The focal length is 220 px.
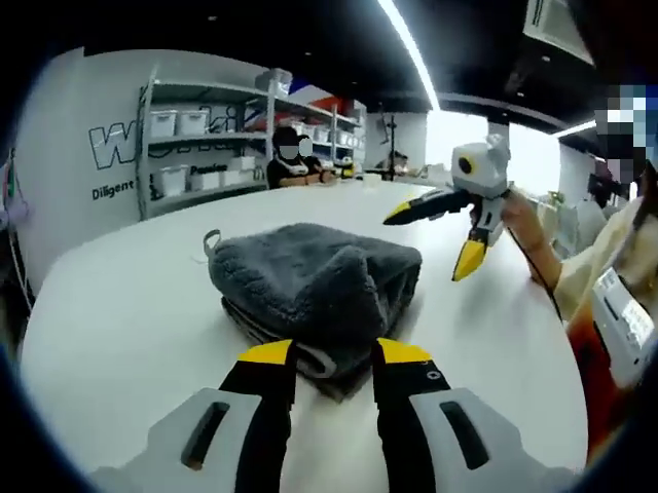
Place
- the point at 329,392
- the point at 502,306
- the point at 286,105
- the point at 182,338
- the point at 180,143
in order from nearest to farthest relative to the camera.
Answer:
the point at 329,392 < the point at 182,338 < the point at 502,306 < the point at 180,143 < the point at 286,105

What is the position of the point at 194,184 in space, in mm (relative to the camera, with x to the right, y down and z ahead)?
(-1494, -672, 1949)

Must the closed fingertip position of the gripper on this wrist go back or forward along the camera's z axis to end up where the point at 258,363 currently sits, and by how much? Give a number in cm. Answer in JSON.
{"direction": "back", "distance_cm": 4.4}

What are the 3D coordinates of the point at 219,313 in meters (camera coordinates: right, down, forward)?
(-0.129, 0.077, 0.216)

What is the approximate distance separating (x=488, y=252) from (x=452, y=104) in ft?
20.533

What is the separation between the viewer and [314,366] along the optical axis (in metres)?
0.137

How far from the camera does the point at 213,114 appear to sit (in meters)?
2.119

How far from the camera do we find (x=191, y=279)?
277 mm

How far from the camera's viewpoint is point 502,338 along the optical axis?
0.557 feet

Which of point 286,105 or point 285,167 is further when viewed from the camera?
point 286,105

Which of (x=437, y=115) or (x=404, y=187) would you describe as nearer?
(x=404, y=187)

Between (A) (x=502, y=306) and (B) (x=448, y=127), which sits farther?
(B) (x=448, y=127)

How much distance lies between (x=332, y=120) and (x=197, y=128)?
8.145ft

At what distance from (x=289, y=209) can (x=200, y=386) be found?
2.095 feet

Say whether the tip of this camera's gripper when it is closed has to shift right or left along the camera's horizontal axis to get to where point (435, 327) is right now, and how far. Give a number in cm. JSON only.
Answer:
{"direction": "right", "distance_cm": 11.1}

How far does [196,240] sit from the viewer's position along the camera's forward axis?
1.414ft

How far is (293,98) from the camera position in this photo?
10.953 feet

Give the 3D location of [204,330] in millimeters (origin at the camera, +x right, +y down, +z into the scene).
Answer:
(-136, 88, 189)

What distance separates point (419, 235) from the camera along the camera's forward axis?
1.587 feet

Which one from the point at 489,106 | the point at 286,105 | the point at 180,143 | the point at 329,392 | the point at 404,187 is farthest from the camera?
the point at 489,106

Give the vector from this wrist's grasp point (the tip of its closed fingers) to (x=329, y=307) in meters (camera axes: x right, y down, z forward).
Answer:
(0.000, -0.013, 0.008)

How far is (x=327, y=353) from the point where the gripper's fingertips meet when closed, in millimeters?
19

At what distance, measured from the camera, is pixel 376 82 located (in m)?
3.889

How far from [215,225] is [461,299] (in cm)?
59.0

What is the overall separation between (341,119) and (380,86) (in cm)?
167.9

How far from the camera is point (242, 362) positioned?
0.263ft

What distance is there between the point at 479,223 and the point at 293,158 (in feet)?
5.387
